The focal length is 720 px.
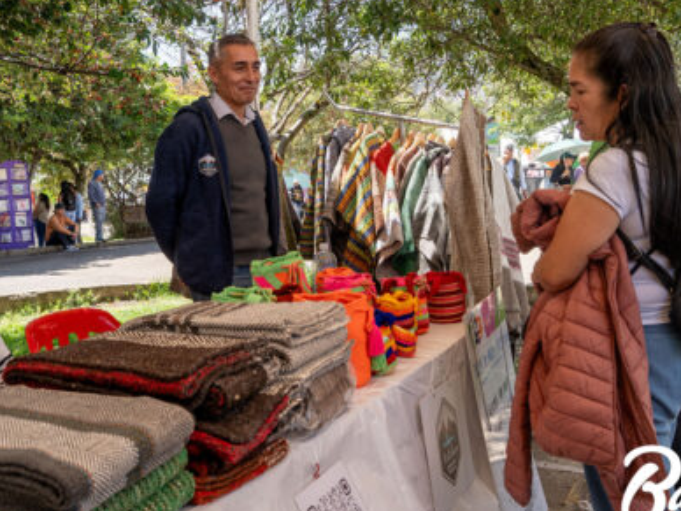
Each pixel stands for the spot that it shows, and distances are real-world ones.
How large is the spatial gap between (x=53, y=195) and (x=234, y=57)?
122 ft

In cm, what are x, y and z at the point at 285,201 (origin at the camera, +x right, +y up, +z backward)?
(-31, 30, -396)

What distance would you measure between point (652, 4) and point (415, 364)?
579cm

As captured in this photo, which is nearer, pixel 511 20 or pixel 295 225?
pixel 295 225

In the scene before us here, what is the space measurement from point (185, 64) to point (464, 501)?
11.2 meters

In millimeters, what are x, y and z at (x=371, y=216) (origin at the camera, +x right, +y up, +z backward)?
(150, 194, -3643)

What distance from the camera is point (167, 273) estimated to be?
12387 millimetres

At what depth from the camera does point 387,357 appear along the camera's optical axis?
2.19 m

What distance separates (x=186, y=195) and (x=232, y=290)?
3.60 ft

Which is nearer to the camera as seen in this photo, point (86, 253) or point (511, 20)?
point (511, 20)

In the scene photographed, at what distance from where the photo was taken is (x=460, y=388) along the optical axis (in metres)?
2.57

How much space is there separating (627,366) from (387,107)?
34.4ft

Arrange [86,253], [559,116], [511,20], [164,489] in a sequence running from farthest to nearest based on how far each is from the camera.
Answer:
1. [559,116]
2. [86,253]
3. [511,20]
4. [164,489]

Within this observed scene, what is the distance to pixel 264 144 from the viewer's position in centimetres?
352

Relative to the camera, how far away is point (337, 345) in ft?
6.05

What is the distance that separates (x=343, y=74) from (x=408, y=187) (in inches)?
332

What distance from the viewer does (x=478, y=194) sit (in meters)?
2.99

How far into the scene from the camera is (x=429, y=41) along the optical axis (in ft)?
25.0

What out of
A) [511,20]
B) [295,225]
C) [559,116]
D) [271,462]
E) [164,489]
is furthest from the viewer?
[559,116]

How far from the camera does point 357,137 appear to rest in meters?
3.81

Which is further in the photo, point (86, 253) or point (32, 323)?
point (86, 253)

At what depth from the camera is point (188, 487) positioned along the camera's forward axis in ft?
4.07

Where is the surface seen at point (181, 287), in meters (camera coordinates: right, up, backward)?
(-0.76, -0.15, -3.37)
